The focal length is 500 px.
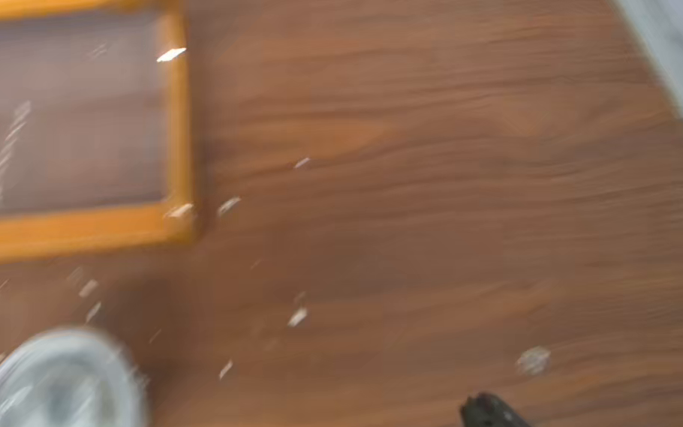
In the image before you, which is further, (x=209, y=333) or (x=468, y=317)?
(x=468, y=317)

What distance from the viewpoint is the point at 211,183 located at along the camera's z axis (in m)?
0.30

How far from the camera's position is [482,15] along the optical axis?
1.243ft

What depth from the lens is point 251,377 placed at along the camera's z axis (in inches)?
10.74

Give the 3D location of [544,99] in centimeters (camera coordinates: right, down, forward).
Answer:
(12.4, -7.1, 35.9)

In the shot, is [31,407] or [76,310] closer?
[31,407]

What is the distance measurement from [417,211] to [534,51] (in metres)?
0.14

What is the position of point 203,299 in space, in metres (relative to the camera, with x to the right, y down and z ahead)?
(-0.078, 0.044, 0.281)

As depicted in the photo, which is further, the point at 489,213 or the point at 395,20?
the point at 395,20

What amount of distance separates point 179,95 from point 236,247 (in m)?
0.09

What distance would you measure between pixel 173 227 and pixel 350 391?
119 mm

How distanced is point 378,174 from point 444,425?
12.8cm

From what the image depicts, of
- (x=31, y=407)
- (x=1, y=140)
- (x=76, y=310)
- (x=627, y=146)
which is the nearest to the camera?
(x=31, y=407)

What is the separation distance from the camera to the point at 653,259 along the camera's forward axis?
33.1 cm

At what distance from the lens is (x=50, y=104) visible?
304mm

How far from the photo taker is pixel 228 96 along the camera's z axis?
327 millimetres

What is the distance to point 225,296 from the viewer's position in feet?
0.93

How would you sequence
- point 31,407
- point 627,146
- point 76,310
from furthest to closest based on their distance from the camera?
point 627,146, point 76,310, point 31,407

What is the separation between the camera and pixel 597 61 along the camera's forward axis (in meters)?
0.38

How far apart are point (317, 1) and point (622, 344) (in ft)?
0.86

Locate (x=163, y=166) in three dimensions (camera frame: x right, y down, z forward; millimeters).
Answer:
(-111, -27, 302)

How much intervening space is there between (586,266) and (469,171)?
74 mm

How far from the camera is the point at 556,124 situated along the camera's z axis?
35.4 cm
